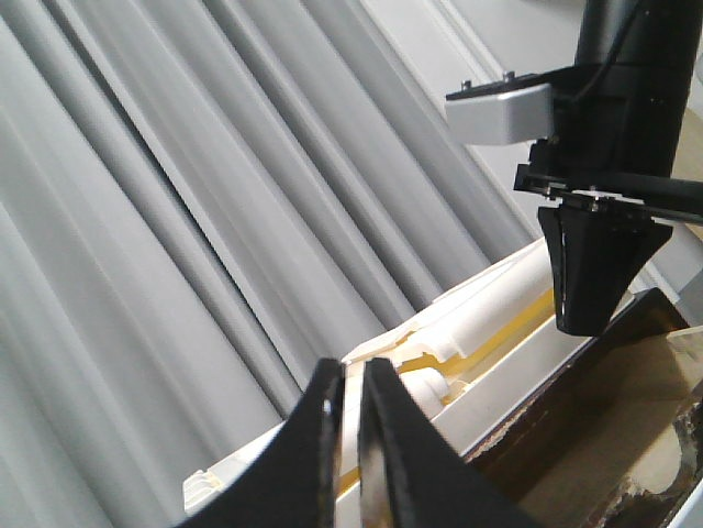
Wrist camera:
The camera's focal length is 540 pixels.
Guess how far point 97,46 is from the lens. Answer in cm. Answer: approx. 92 centimetres
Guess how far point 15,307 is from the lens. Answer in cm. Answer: approx. 77 centimetres
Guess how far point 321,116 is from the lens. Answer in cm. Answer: approx. 104 centimetres
